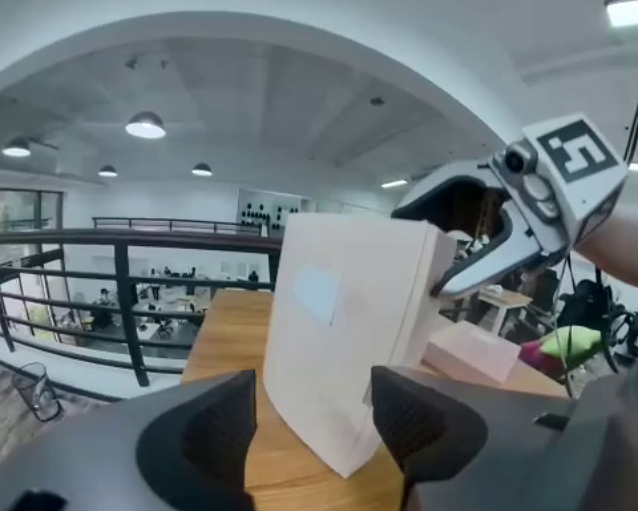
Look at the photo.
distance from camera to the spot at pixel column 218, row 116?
Approximately 3.901 m.

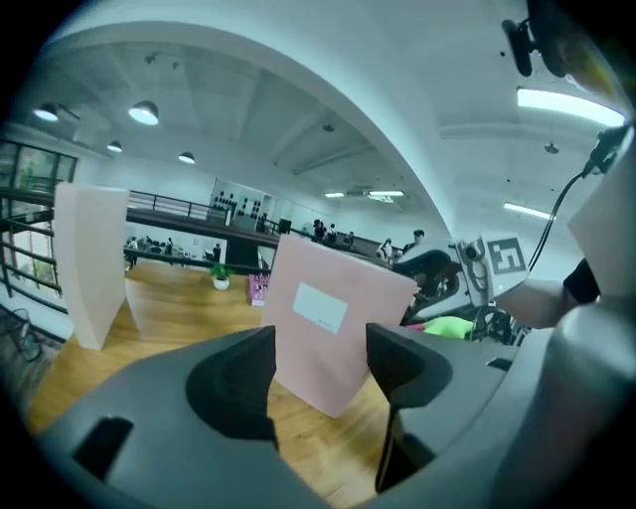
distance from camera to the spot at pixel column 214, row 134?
Approximately 3.803 m.

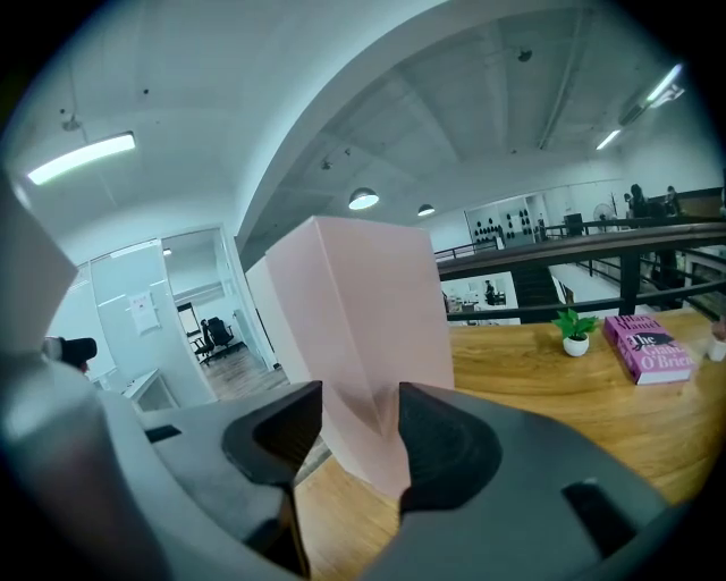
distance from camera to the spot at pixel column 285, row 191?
Approximately 3.301 m.

